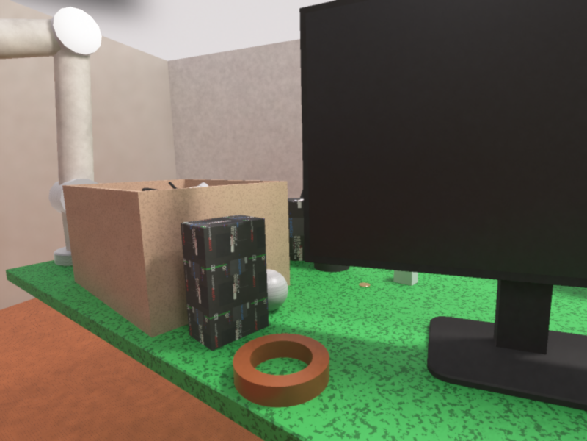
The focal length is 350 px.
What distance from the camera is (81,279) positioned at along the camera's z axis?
756 millimetres

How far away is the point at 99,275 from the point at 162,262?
22.6 centimetres

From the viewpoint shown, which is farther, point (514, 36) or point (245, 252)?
point (245, 252)

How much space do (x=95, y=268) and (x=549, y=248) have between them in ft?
2.435

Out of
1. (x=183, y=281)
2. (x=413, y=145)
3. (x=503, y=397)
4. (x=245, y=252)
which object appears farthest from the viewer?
(x=183, y=281)

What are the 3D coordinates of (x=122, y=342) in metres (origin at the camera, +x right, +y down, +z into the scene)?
(-0.262, 0.187, 0.531)

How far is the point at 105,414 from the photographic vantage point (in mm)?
1595

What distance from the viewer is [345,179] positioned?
48.7 cm

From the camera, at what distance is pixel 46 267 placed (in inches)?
35.91

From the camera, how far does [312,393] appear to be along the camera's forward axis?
1.230 feet

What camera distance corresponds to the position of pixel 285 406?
1.198ft

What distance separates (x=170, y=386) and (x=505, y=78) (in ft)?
6.357

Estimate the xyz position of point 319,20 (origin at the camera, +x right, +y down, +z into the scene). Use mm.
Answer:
(35, -271, 467)

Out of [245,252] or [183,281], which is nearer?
[245,252]

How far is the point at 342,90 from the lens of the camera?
470mm

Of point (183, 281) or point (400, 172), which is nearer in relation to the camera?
point (400, 172)

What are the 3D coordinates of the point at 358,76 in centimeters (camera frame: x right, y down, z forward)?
(8.6, -19.2, 45.9)

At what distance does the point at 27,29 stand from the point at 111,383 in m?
1.693

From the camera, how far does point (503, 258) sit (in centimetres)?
42.6

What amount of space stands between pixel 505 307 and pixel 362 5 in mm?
428

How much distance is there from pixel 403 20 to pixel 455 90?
0.108m

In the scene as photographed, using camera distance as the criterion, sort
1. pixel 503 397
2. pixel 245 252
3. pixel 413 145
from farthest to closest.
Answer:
pixel 245 252 → pixel 413 145 → pixel 503 397

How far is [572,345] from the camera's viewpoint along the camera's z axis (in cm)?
45.4
